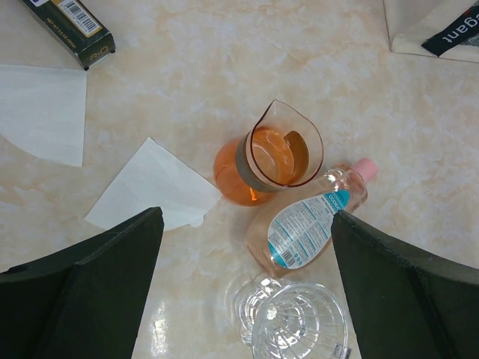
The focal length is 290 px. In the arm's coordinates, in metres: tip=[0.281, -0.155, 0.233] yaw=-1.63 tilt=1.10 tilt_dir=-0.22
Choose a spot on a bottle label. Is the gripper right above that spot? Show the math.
Bottle label: pixel (300, 229)
Going straight down, the gripper lands at: (192, 231)
Offset right in the image ≈ 0.117 m
Offset up in the image ≈ 0.001 m
Image right, in the arm's axes = (cos(yaw), sin(yaw)) = (cos(-1.63), sin(-1.63)) = (-0.059, -0.998)
Image up, in the arm's axes = (-sin(yaw), cos(yaw)) = (0.998, -0.059)
Move = offset right * image right + offset up * image up = 0.117 * (-0.059, -0.998) + 0.001 * (0.998, -0.059) = (-0.006, -0.117) m
Goal = tip + move = (0.281, -0.155) + (-0.006, -0.117) = (0.275, -0.272) m
Length of the move = sqrt((-0.006)^2 + (-0.117)^2) = 0.117 m
Lined up (within 0.02 m)? 0.117 >= 0.02, so no
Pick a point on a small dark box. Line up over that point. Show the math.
Small dark box: pixel (75, 26)
Going straight down, the gripper lands at: (192, 231)
Offset right in the image ≈ -0.139 m
Offset up in the image ≈ 0.212 m
Image right, in the arm's axes = (cos(yaw), sin(yaw)) = (cos(-1.63), sin(-1.63)) = (-0.059, -0.998)
Image up, in the arm's axes = (-sin(yaw), cos(yaw)) = (0.998, -0.059)
Move = offset right * image right + offset up * image up = -0.139 * (-0.059, -0.998) + 0.212 * (0.998, -0.059) = (0.220, 0.126) m
Goal = tip + move = (0.281, -0.155) + (0.220, 0.126) = (0.501, -0.029) m
Length of the move = sqrt(0.220^2 + 0.126^2) = 0.254 m
Lined up before moving (within 0.02 m)? 0.254 >= 0.02, so no
